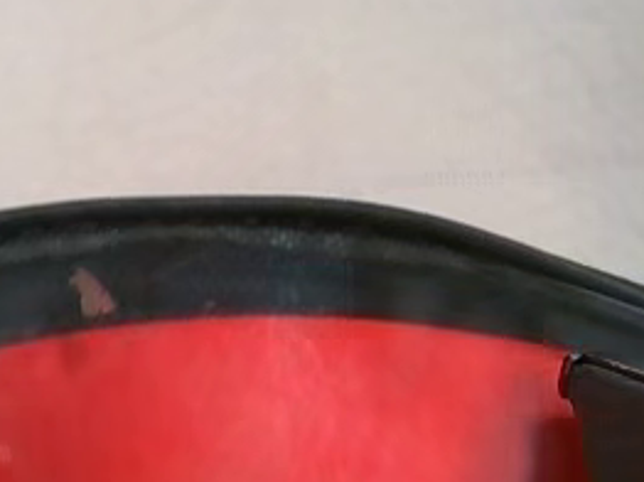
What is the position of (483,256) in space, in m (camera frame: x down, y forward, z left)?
(0.002, 0.123, -0.020)

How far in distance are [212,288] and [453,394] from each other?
0.032m

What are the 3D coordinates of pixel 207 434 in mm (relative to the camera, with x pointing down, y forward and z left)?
(22, 107, 13)

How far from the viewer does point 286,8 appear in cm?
18.9

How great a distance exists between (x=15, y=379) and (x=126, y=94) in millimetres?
74

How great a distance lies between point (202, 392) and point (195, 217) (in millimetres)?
28

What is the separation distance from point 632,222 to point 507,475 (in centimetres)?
6.1

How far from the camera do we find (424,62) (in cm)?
17.8

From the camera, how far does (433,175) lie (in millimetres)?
160

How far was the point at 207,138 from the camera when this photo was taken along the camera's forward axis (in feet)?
0.546

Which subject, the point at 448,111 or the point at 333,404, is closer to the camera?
the point at 333,404

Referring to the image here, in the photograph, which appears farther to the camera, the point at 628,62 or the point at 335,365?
the point at 628,62

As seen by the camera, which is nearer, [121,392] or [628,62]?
[121,392]

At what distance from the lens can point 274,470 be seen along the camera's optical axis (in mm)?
104

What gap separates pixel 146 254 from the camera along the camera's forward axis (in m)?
0.124

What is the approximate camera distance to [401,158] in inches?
6.41

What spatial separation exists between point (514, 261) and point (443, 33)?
74mm

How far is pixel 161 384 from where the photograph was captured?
0.111m

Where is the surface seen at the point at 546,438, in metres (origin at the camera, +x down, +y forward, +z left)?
(0.022, 0.109, -0.025)

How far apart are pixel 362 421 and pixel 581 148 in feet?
0.246

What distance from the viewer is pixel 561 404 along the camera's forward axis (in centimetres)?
11.2
